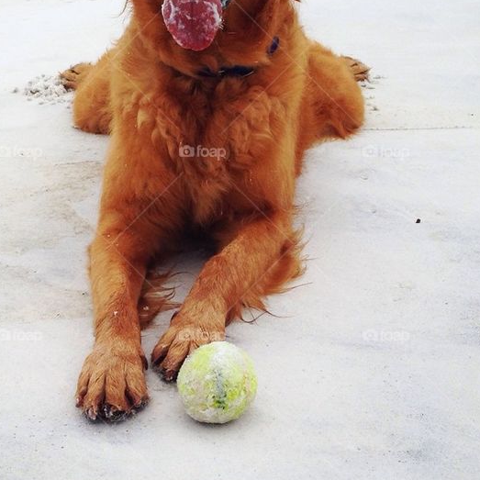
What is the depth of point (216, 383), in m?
0.753
